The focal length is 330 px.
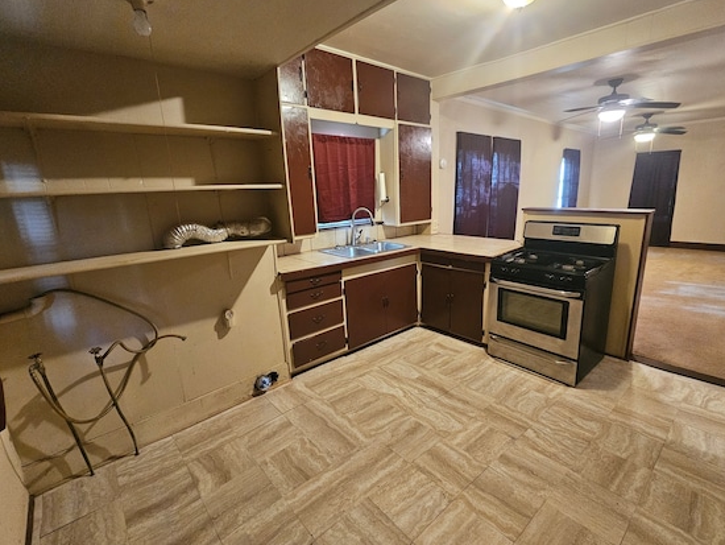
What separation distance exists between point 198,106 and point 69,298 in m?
1.32

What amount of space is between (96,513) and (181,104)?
2226 millimetres

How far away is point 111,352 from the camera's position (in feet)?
6.46

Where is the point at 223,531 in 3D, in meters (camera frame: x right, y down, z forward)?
(-0.62, 1.16, 1.54)

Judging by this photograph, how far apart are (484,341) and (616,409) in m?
1.07

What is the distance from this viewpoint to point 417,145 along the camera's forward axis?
3518 millimetres

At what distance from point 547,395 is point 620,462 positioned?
2.02 ft

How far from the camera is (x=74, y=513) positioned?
5.57ft

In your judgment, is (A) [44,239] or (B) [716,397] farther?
(B) [716,397]

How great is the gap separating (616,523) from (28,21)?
330 cm

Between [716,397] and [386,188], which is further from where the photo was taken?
[386,188]

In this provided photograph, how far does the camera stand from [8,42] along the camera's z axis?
1.60 meters

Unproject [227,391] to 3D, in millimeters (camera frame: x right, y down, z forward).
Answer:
(-935, 829, 2387)

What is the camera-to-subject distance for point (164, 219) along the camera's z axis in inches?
82.6

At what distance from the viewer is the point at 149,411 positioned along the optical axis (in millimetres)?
2118

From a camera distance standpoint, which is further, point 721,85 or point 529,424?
point 721,85

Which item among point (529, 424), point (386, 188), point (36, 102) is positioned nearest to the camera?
point (36, 102)

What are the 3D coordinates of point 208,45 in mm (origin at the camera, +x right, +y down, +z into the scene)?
(-790, -1183, 1763)

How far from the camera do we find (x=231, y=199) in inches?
92.7

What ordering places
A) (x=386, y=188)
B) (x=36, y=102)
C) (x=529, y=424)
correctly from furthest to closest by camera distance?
(x=386, y=188), (x=529, y=424), (x=36, y=102)

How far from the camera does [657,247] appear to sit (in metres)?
6.99

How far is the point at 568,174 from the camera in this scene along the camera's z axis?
22.4ft

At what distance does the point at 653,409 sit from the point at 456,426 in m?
1.32
